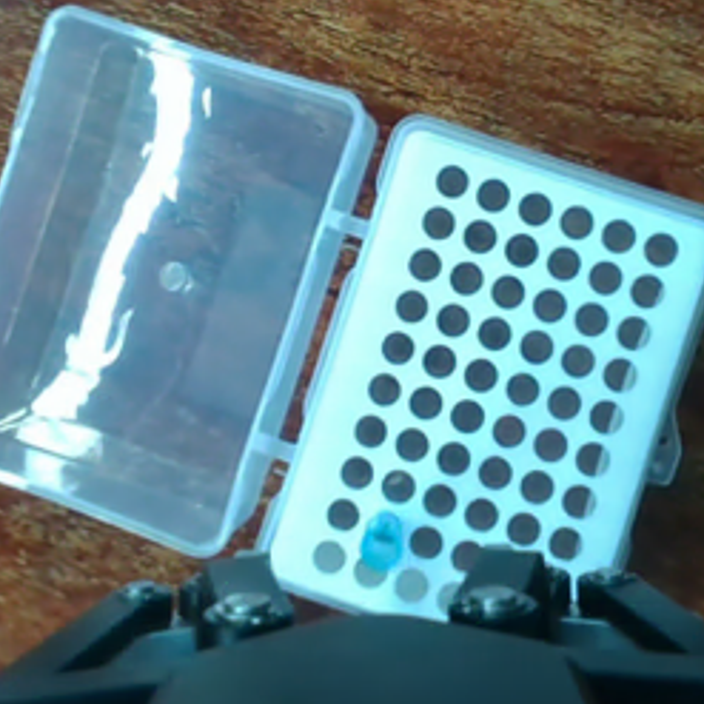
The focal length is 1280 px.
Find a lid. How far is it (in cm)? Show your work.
Pixel: (152, 252)
Edges: (76, 508), (218, 57)
Span in the image = √((218 - 76)² + (508 - 57)²) = 473 px
Physical span ≈ 12.7 cm
Distance = focal length · physical span / span in the image = 1280 · 12.7 / 473 = 34.4 cm
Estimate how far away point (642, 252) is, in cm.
30.6
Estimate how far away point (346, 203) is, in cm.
32.9
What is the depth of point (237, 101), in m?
0.359
